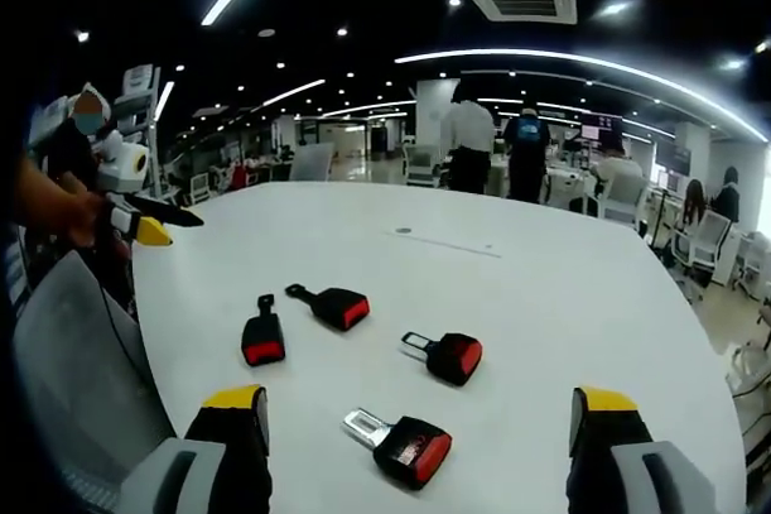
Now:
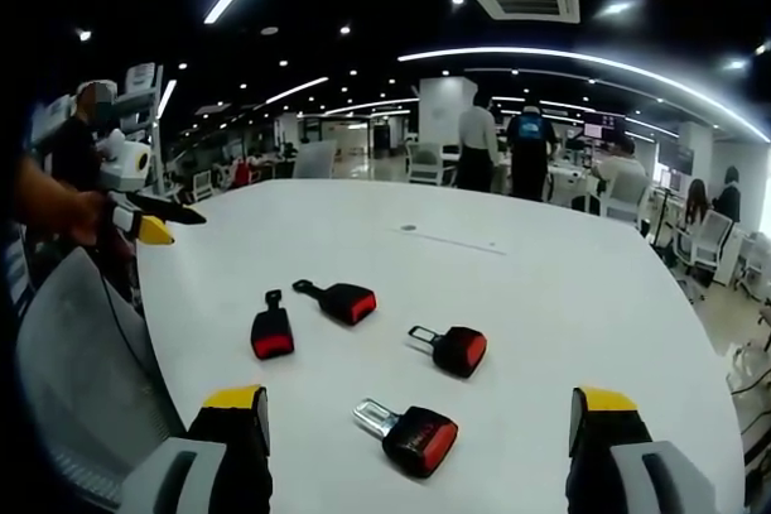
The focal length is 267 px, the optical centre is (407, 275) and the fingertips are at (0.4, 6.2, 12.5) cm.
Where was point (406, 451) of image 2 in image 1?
[398, 463]
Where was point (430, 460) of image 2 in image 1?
[423, 472]
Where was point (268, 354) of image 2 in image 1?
[258, 360]
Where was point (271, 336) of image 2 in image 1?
[262, 342]
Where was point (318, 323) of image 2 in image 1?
[310, 329]
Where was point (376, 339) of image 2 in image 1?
[369, 345]
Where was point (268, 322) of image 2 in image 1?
[259, 328]
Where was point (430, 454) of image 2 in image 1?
[423, 466]
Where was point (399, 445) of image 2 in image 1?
[390, 457]
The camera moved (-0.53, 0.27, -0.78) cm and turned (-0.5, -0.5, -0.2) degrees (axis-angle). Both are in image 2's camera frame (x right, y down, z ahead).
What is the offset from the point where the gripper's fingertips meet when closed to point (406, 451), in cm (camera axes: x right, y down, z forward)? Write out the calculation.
Match in image 1: (398, 463)
Lens distortion: too large to triangulate
Depth ≈ 16.8 cm
Right of the camera ≈ -0.1 cm
Down from the camera ≈ 13.2 cm
From the fingertips = (right, down, depth) - fingertips = (-0.1, 13.2, 16.8) - (0.4, 6.2, 12.5) = (-0.5, 7.0, 4.3) cm
Between the fingers? no
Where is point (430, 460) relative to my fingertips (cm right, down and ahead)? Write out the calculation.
Match in image 1: (423, 472)
Lens distortion: too large to triangulate
Depth ≈ 16.5 cm
Right of the camera ≈ 1.7 cm
Down from the camera ≈ 13.9 cm
From the fingertips = (right, down, depth) - fingertips = (1.7, 13.9, 16.5) - (0.4, 6.2, 12.5) = (1.3, 7.7, 4.0) cm
Between the fingers? no
